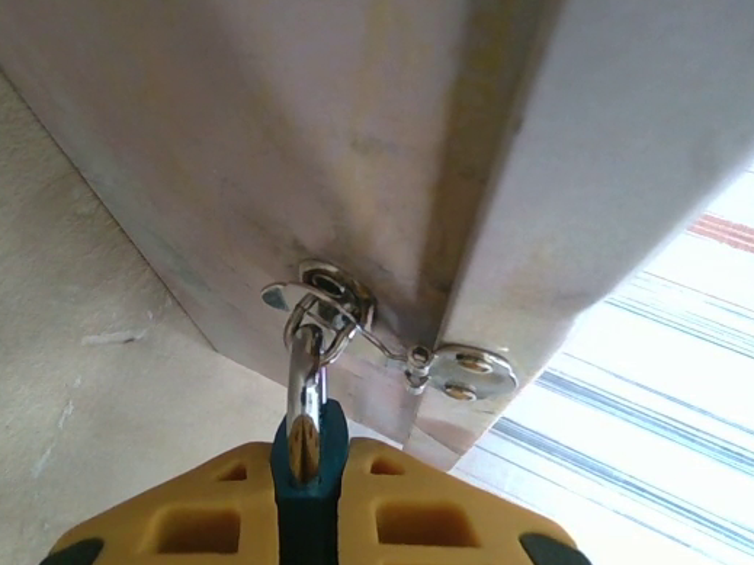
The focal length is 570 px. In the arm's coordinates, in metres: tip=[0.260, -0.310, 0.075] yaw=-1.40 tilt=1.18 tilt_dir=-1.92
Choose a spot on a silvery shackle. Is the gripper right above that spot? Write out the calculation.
Silvery shackle: pixel (304, 404)
Spot straight below the gripper: (30, 330)
Gap right in the picture: about 0.002 m
Gap up in the picture: about 0.022 m (measured parallel to the ground, though from here the point appears below the landing spot)
Picture right, in the arm's axes = (cos(yaw), sin(yaw)) = (cos(-1.40), sin(-1.40)) = (0.170, -0.985)
Picture up, in the arm's axes = (-sin(yaw), cos(yaw)) = (0.985, 0.170)
Move = gap right * picture right + gap up * picture up = 0.002 * (0.170, -0.985) + 0.022 * (0.985, 0.170) = (0.022, 0.002) m
Target = tip + move = (0.260, -0.310) + (0.022, 0.002) = (0.282, -0.308) m
Distance to move = sqrt(0.022^2 + 0.002^2) = 0.022 m
Lined up (within 0.02 m)? 0.022 >= 0.02, so no
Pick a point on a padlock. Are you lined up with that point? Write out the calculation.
Padlock: pixel (314, 522)
Spot straight below the gripper: (30, 330)
Gap right in the picture: about -0.011 m (measured parallel to the ground, though from here the point appears right of the landing spot)
Gap up in the picture: about 0.018 m (measured parallel to the ground, though from here the point appears below the landing spot)
Picture right, in the arm's axes = (cos(yaw), sin(yaw)) = (cos(-1.40), sin(-1.40)) = (0.170, -0.985)
Picture up, in the arm's axes = (-sin(yaw), cos(yaw)) = (0.985, 0.170)
Move = gap right * picture right + gap up * picture up = -0.011 * (0.170, -0.985) + 0.018 * (0.985, 0.170) = (0.016, 0.014) m
Target = tip + move = (0.260, -0.310) + (0.016, 0.014) = (0.276, -0.296) m
Distance to move = sqrt(0.016^2 + 0.014^2) = 0.021 m
Lined up (within 0.02 m)? 0.021 >= 0.02, so no
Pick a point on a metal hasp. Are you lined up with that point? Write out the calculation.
Metal hasp: pixel (329, 304)
Spot straight below the gripper: (30, 330)
Gap right in the picture: about 0.015 m
Gap up in the picture: about 0.027 m
Picture right, in the arm's axes = (cos(yaw), sin(yaw)) = (cos(-1.40), sin(-1.40)) = (0.170, -0.985)
Picture up, in the arm's axes = (-sin(yaw), cos(yaw)) = (0.985, 0.170)
Move = gap right * picture right + gap up * picture up = 0.015 * (0.170, -0.985) + 0.027 * (0.985, 0.170) = (0.029, -0.010) m
Target = tip + move = (0.260, -0.310) + (0.029, -0.010) = (0.289, -0.320) m
Distance to move = sqrt(0.029^2 + (-0.010)^2) = 0.031 m
Lined up (within 0.02 m)? 0.031 >= 0.02, so no
